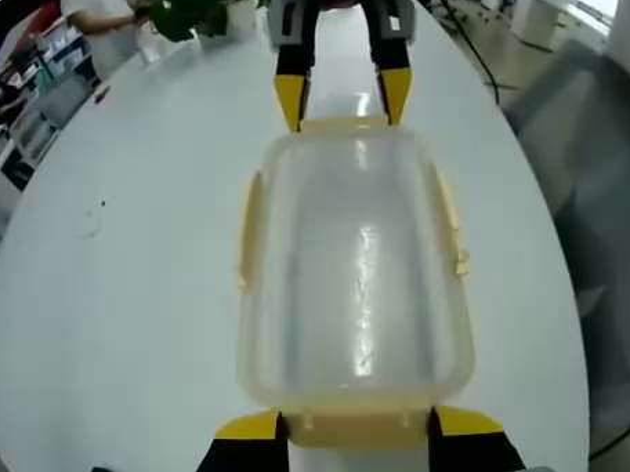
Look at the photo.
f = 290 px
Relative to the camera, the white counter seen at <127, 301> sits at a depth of 26.8 cm.
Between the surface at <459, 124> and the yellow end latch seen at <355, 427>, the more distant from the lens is the surface at <459, 124>.
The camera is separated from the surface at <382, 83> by 18.1 cm.
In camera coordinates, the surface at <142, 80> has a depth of 64.6 cm.
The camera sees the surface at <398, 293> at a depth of 18.6 cm.
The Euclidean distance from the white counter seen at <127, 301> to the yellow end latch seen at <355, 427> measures 28.0 cm.
